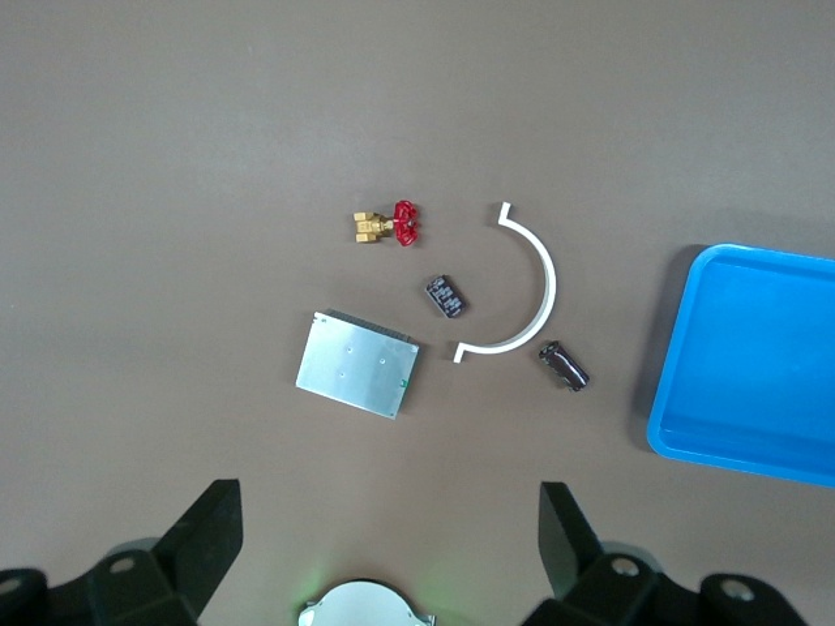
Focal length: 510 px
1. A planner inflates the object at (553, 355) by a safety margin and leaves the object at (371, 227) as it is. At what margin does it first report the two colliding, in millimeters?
228 mm
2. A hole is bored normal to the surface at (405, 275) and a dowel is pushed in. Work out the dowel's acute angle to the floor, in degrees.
90°
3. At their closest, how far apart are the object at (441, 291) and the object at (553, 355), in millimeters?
107 mm
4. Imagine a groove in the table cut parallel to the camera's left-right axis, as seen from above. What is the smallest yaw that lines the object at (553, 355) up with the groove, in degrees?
44°
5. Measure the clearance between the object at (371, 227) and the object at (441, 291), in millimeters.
75 mm
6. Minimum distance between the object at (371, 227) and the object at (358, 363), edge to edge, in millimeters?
87 mm
